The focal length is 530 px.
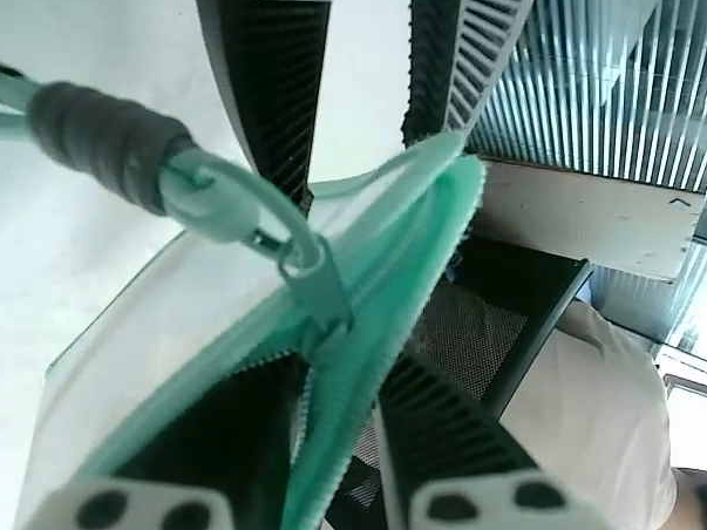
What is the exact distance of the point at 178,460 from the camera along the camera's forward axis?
0.086 meters

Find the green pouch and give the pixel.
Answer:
(188, 319)

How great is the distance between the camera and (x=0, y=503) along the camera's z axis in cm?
37.9

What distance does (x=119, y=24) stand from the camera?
32.1cm

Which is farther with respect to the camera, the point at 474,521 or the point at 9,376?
the point at 9,376

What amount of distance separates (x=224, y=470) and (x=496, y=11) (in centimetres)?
12.4

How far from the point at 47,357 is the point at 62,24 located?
0.711 feet

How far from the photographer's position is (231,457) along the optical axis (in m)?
0.087

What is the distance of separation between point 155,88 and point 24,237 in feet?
0.422

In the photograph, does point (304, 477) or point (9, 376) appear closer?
point (304, 477)

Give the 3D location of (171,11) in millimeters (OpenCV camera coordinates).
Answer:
(-121, -169, 349)

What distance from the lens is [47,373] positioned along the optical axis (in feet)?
1.208

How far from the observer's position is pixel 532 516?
0.253 feet

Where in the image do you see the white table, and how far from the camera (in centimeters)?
(117,26), 32.1 centimeters

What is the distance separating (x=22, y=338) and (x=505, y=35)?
1.127 feet

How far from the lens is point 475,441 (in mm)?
93

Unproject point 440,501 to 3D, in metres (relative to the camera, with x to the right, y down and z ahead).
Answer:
(0.012, 0.034, 0.078)

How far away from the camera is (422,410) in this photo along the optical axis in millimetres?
100

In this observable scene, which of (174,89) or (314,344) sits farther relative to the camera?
(174,89)

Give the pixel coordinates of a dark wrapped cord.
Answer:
(106, 130)
